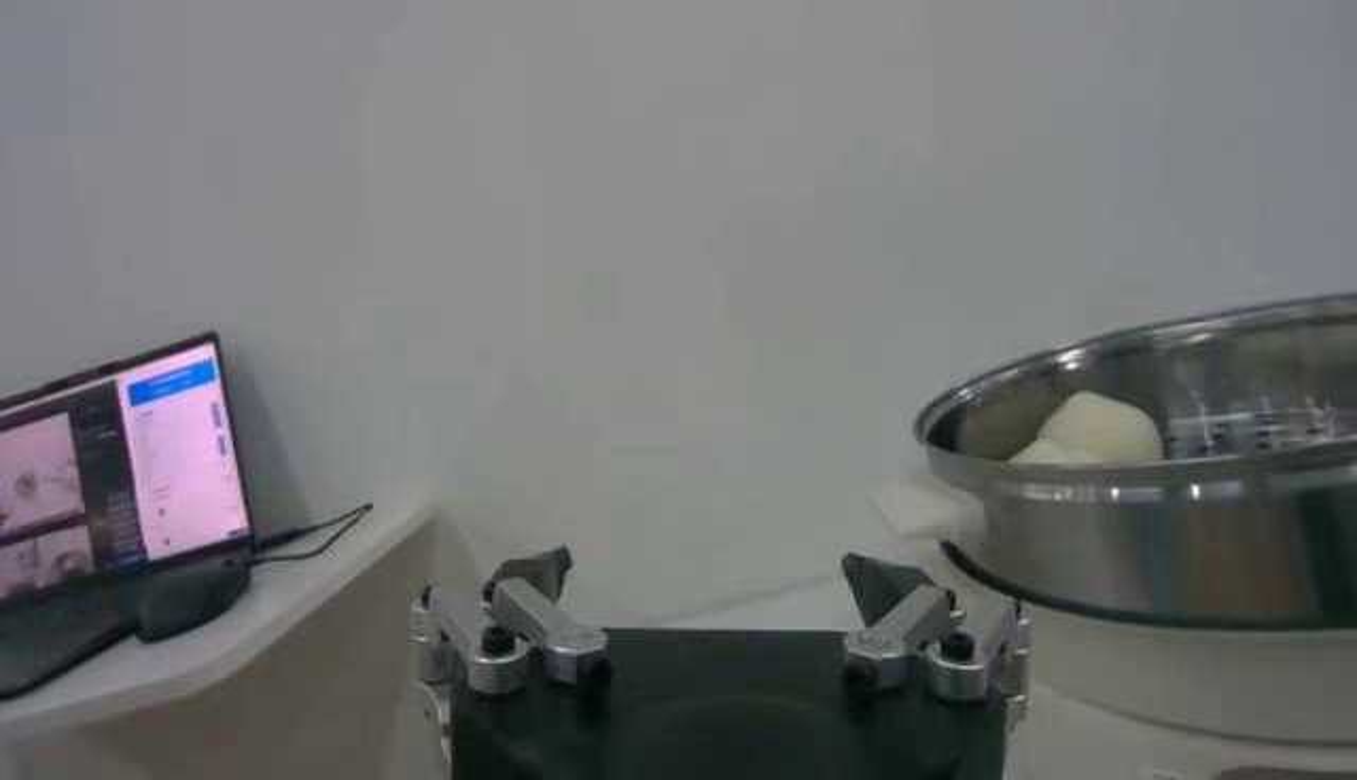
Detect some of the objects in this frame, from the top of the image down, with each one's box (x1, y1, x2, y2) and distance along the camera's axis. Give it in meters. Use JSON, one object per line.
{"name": "metal steamer pot", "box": [916, 295, 1357, 632], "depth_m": 0.261}
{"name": "black laptop", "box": [0, 335, 252, 697], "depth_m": 0.782}

